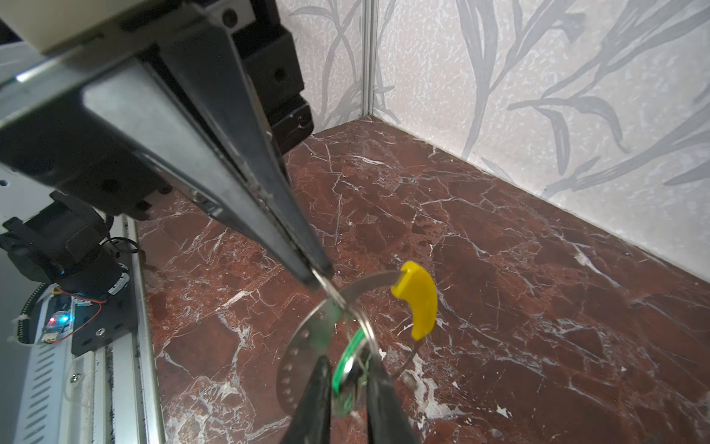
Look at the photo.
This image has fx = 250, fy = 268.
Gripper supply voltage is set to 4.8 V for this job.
distance from camera to point column 613, row 246, in cm? Number only.
=> 43.1
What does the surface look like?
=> Reddish-brown marble with pale veins
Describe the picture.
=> A gripper's view shows metal jaws holding a thin metal item with blurry green and yellow parts above a reddish-brown marbled surface, with a patterned pale wall behind and black robot parts at the left.
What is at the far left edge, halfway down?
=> Black robotic arm part
Camera-to-point located at column 499, row 269 range, in cm? Number only.
=> 40.4
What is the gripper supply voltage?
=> 4.8 V
